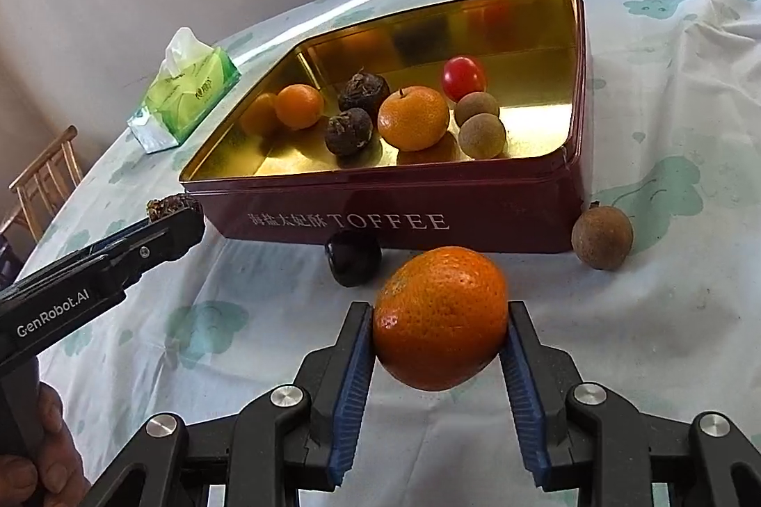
**Switching this landscape shot to portrait by rotating it 90 degrees to the left, is the brown round fruit @ 599,236 above or below the tangerine @ 441,314? Return JSON.**
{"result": "above"}

**Which side of the tangerine @ 441,314 is the inner side, facing the brown round fruit @ 599,236, in the image, left or right? Return JSON.**
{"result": "right"}

**If a cord tied at the lens exactly reached the dark round fruit @ 353,252, would it be too short for the tangerine @ 441,314? Return JSON.**
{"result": "no"}

